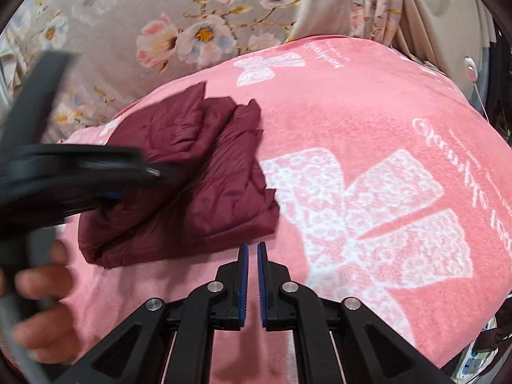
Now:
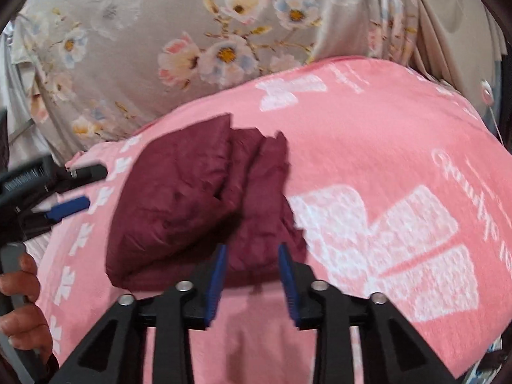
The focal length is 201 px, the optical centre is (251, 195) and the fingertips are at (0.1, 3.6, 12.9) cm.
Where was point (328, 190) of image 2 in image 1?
[302, 152]
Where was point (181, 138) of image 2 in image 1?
[156, 112]
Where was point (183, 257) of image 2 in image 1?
[149, 223]
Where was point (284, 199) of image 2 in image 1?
[255, 162]
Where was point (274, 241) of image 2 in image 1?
[242, 200]
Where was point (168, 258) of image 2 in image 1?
[136, 225]
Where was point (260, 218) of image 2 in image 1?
[227, 177]
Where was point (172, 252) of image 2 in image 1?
[139, 218]
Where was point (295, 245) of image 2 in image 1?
[265, 206]
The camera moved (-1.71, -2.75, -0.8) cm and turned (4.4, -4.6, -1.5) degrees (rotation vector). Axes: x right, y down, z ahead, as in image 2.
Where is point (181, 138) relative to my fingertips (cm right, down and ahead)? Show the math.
Same point in image 1: (156, 112)
Lens distortion: too large to triangulate
Depth by eye ≈ 29.6 cm
Right of the camera ≈ -11.1 cm
Down from the camera ≈ -8.9 cm
Offset = (right, down, depth) - fingertips = (-11.1, -8.9, 29.6) - (0.1, 3.6, 12.9) = (-11.2, -12.5, 16.7) cm
Between the fingers? no
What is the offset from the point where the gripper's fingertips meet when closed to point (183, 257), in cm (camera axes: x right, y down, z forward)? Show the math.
Same point in image 1: (149, 223)
Lens distortion: too large to triangulate
Depth by eye ≈ 21.5 cm
Right of the camera ≈ -7.9 cm
Down from the camera ≈ 7.2 cm
Offset = (right, down, depth) - fingertips = (-7.9, 7.2, 21.5) - (0.1, 3.6, 12.9) = (-8.0, 3.6, 8.6) cm
Between the fingers? no
